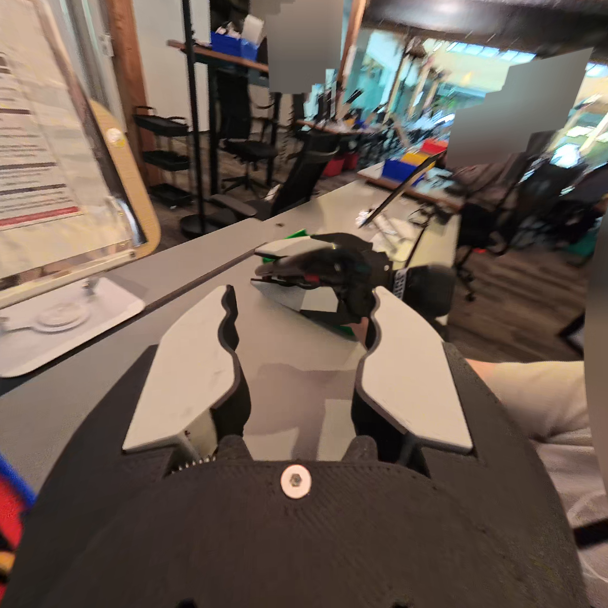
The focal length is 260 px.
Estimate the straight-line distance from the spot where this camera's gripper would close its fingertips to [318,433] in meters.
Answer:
0.34

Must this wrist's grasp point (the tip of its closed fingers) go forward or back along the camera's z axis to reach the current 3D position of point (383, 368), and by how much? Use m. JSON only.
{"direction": "back", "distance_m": 0.064}

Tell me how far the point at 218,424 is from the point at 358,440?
0.117 ft

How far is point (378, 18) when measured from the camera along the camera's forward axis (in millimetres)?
4786

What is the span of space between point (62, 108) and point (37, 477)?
46.8cm

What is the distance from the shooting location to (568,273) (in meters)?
3.20

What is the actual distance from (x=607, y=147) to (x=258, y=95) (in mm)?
5414

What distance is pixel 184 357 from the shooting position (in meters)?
0.08

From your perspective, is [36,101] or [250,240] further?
[250,240]

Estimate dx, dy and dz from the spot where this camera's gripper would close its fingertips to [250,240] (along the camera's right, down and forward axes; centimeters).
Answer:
(-17.6, -20.2, 69.9)

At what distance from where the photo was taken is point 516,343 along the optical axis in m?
1.89

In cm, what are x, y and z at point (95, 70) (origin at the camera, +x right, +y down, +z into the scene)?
(-270.1, -303.3, 330.9)

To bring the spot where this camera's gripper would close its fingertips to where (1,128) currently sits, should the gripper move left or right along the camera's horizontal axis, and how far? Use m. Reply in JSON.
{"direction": "left", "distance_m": 0.356}

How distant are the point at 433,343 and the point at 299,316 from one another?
1.717ft

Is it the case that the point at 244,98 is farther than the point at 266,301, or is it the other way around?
the point at 244,98

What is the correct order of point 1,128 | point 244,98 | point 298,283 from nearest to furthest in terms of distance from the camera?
point 298,283 < point 1,128 < point 244,98

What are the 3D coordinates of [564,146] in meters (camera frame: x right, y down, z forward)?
(3.887, -2.353, 3.802)

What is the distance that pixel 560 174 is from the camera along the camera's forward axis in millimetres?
1672

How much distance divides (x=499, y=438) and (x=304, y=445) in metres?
0.38

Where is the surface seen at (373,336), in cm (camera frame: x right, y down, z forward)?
(2.6, 1.2, 9.5)

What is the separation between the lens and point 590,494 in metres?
0.28

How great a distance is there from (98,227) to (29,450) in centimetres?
31.3

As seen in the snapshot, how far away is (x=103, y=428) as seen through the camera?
6.2cm

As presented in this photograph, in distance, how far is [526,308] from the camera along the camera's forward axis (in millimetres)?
2307

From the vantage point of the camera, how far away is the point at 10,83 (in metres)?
0.30

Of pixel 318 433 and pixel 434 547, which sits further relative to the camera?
pixel 318 433

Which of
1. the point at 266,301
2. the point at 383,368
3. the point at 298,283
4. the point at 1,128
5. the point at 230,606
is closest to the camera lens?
the point at 230,606
